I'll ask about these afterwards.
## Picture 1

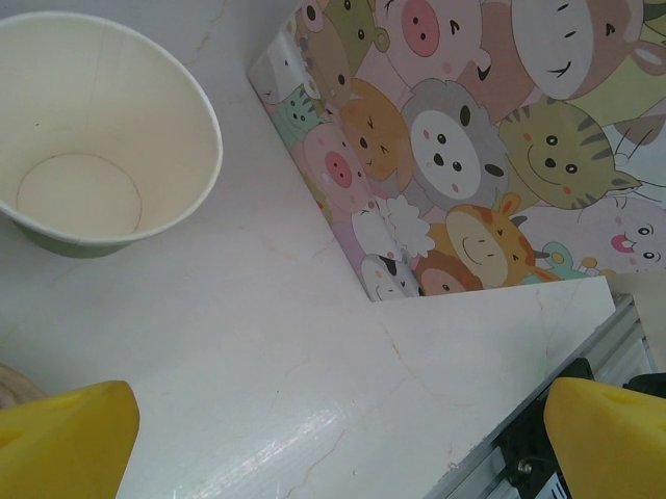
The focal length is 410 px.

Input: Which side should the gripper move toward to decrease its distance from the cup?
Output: Left.
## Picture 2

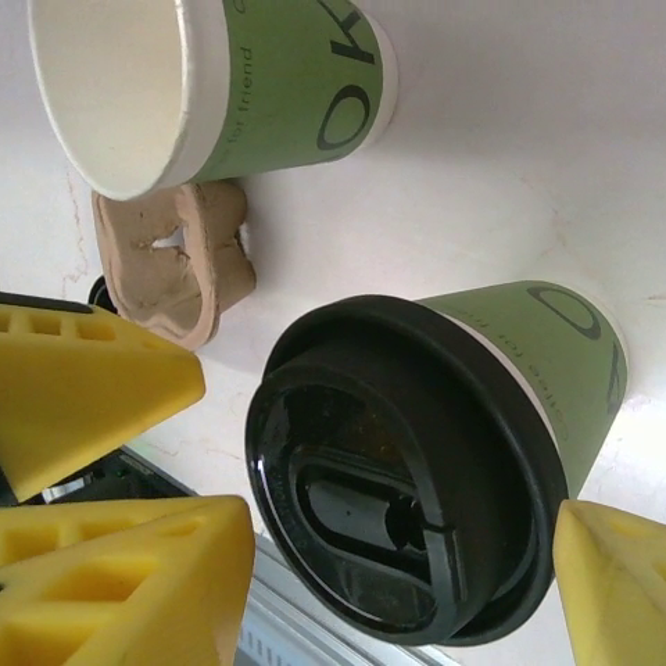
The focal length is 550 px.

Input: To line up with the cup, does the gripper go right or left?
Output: Left.
